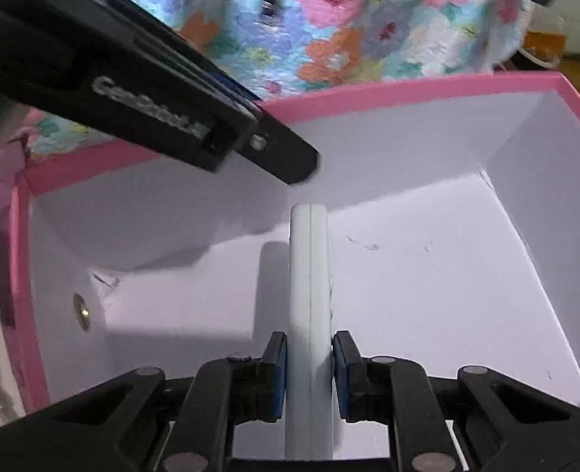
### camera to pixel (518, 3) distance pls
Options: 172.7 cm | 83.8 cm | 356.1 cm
83.8 cm

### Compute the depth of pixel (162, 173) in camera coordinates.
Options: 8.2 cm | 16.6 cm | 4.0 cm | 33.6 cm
16.6 cm

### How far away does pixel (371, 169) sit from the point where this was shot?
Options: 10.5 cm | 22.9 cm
22.9 cm

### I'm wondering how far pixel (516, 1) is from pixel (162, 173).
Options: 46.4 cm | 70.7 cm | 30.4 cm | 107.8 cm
107.8 cm

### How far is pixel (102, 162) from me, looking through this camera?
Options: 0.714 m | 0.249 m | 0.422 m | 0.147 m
0.147 m

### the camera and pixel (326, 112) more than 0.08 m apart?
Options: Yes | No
Yes

